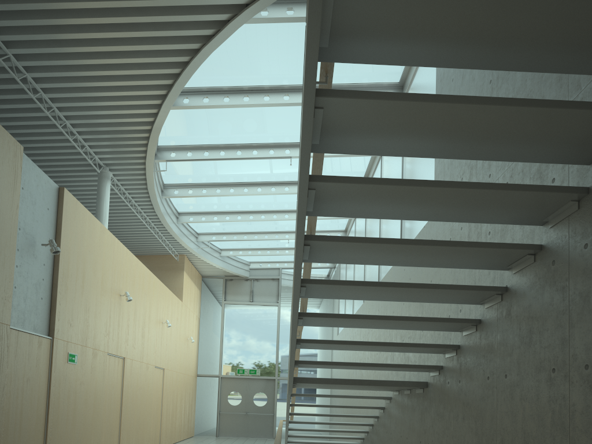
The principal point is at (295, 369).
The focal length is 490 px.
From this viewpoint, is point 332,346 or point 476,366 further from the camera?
point 332,346

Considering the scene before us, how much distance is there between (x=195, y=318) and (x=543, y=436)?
14447mm

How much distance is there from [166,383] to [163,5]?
9010 mm

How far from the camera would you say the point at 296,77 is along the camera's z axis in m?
7.07

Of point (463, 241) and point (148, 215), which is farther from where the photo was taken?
point (148, 215)

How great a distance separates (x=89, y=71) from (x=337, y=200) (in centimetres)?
498

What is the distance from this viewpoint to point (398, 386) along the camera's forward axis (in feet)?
18.1

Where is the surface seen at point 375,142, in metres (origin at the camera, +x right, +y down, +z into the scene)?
(0.40, -1.15, 2.49)

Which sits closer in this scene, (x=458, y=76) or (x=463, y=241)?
(x=463, y=241)

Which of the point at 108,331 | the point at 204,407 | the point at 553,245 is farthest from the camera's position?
the point at 204,407

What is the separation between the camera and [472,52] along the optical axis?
2.06m

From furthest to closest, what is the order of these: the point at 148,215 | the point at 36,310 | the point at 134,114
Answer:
the point at 148,215 → the point at 134,114 → the point at 36,310

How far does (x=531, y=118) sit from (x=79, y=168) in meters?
8.36

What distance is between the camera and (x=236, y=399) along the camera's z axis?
680 inches

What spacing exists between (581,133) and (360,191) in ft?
3.55

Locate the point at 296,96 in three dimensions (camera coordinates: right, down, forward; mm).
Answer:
(4, -4078, 7359)

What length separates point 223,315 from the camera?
17.4 meters

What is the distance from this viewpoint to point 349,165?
10004 mm

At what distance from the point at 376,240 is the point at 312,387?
3.64m

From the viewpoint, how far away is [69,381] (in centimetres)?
705

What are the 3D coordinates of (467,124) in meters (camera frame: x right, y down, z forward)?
(0.80, -1.15, 2.30)

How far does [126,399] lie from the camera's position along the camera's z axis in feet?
31.6

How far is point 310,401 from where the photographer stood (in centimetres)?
1728
